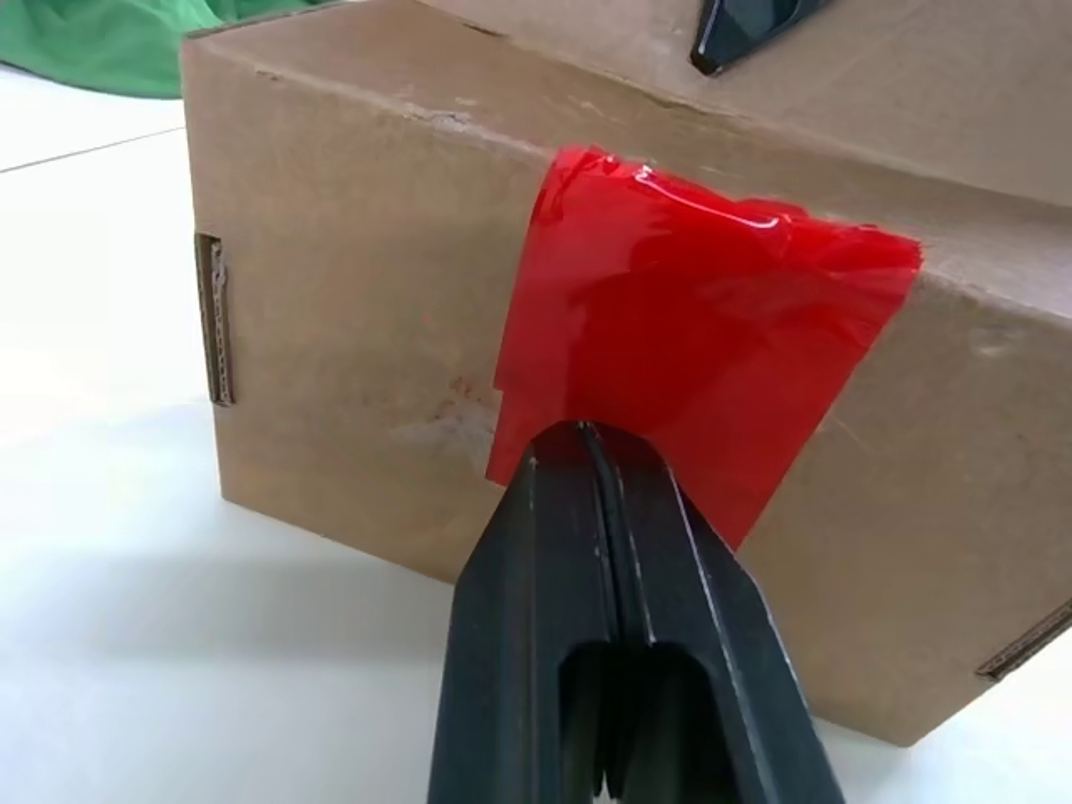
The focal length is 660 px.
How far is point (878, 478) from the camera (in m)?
0.096
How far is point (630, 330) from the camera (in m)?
0.086
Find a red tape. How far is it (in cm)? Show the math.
Pixel: (704, 337)
Edges: (510, 305), (836, 396)
Size in pixels = √((836 - 510)² + (396 - 305)²) = 338 px
Physical size ≈ 4.4 cm
Distance from the camera = focal length · physical size / size in pixels = 660 · 4.4 / 338 = 8.6 cm
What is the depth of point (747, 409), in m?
0.088
